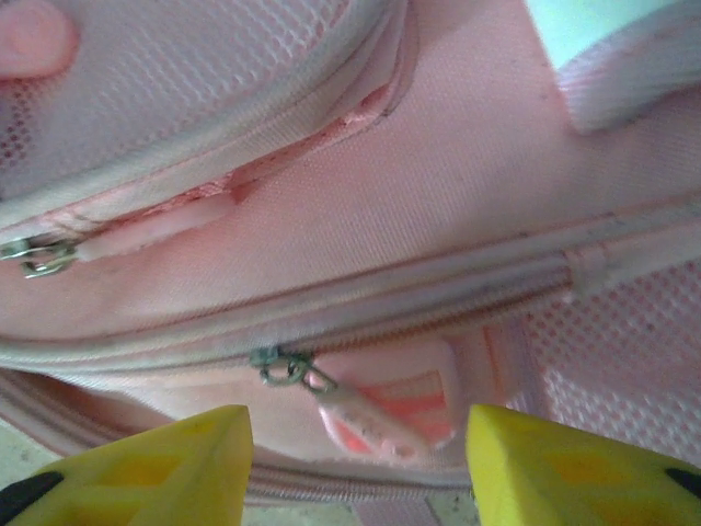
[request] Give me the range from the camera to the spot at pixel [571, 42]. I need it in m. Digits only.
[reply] 0.066
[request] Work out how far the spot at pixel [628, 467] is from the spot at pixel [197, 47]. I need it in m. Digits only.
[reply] 0.095
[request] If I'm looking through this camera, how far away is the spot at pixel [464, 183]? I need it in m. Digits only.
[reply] 0.081
